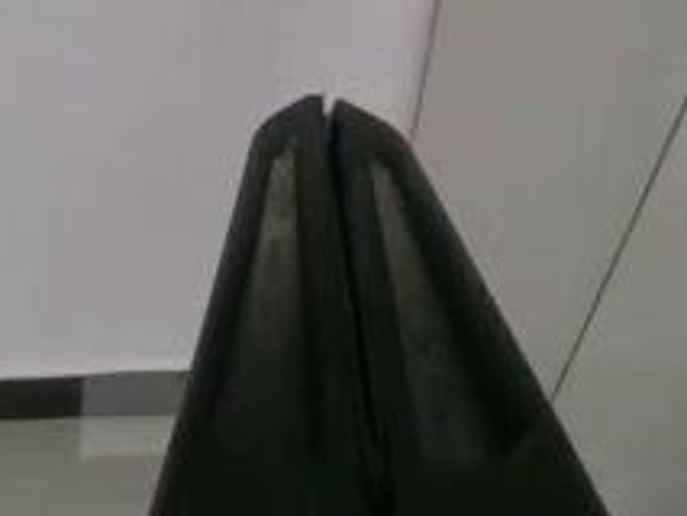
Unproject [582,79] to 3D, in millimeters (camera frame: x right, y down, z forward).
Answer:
(88, -67, 399)

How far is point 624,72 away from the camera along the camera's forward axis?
14.26 inches

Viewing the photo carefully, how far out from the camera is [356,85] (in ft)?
2.105

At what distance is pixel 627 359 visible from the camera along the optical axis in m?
0.446

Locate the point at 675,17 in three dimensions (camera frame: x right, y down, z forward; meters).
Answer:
(0.099, -0.073, 0.321)

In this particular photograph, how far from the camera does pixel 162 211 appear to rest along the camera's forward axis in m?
0.710

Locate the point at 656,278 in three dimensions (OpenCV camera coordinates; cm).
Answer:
(11.4, 0.7, 40.0)

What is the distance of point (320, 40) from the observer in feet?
2.011

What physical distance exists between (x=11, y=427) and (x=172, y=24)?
0.434 m

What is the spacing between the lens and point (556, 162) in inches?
17.08

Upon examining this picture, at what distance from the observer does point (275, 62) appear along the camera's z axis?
0.622 meters

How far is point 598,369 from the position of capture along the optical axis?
449 mm

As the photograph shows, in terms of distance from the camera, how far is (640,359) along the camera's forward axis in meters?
0.448

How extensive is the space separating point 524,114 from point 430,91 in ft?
0.545

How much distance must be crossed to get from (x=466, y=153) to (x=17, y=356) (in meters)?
0.429
